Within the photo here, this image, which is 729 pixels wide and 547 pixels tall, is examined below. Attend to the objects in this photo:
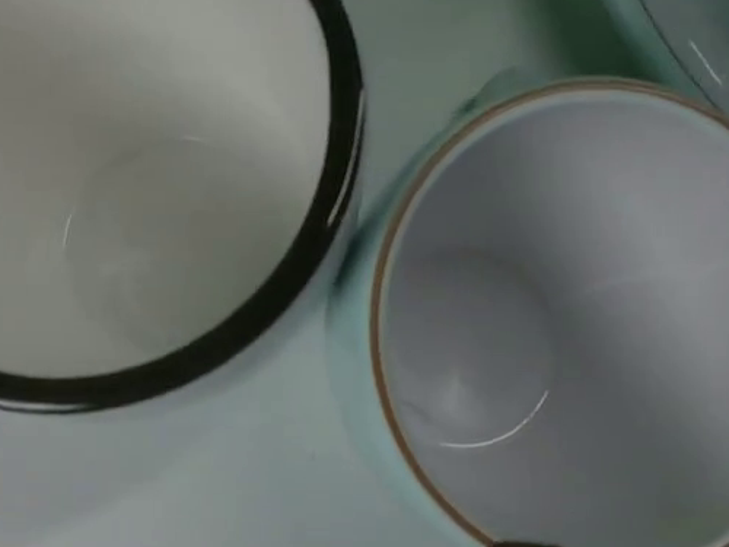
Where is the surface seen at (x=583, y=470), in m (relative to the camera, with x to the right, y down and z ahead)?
(0.041, 0.037, 0.248)

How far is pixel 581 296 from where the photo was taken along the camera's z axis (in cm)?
25.7

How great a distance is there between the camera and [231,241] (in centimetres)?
23.8

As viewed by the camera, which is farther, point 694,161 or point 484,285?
point 484,285

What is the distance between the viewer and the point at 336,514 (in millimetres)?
255

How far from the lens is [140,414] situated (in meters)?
0.247

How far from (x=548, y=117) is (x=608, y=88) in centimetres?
1.1

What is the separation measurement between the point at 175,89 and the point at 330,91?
0.119 ft

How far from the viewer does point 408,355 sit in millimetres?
261

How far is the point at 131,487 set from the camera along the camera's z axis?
0.806 feet

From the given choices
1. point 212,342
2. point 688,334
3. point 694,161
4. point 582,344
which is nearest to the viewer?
point 212,342

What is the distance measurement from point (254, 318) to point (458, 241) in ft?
0.283

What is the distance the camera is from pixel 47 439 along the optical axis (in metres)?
0.243

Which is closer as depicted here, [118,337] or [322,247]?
[322,247]

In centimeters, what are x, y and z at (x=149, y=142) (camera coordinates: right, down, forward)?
(-3.9, -2.4, 23.6)

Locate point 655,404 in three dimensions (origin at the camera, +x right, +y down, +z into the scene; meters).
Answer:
(0.052, 0.024, 0.238)

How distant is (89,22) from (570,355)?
119mm

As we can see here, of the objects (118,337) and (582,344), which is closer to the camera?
(118,337)

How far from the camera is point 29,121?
0.211 m

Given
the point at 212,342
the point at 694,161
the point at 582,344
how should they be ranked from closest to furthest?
1. the point at 212,342
2. the point at 694,161
3. the point at 582,344

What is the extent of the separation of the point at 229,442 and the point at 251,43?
83 millimetres

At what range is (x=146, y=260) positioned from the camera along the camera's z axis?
240mm

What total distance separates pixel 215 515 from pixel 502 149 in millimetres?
89
